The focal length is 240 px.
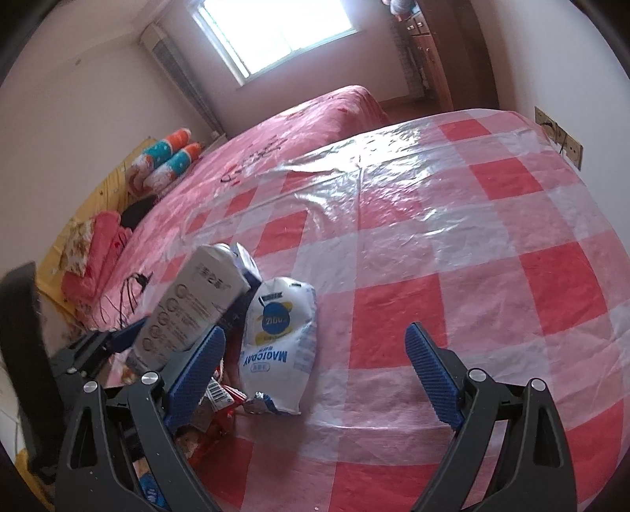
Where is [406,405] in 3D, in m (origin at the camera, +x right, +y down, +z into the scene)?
(0.045, 0.072, 0.100)

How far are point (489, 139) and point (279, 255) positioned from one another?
25.9cm

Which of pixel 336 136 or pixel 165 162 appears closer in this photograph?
pixel 336 136

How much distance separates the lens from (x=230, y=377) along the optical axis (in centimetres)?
16.0

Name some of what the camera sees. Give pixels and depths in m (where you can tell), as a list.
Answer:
- pouch (279, 347): 0.135 m
- window (275, 31)
- pink bedspread (299, 130): 0.832 m

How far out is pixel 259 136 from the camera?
1172 millimetres

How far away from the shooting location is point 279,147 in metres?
0.772

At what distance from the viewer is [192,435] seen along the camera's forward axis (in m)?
0.113

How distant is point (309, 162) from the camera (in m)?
0.336

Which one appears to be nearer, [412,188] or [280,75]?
[412,188]

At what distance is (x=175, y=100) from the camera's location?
210.8 centimetres

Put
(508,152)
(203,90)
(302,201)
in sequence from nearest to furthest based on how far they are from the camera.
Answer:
(508,152) < (302,201) < (203,90)

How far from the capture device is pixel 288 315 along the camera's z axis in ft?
0.497

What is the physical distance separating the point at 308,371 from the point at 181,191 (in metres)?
1.525

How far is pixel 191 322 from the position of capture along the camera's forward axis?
0.499 ft

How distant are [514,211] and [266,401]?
20.4cm

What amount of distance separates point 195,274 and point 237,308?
0.140 ft

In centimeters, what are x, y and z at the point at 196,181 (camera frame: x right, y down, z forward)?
(-70.1, -46.2, 122.9)
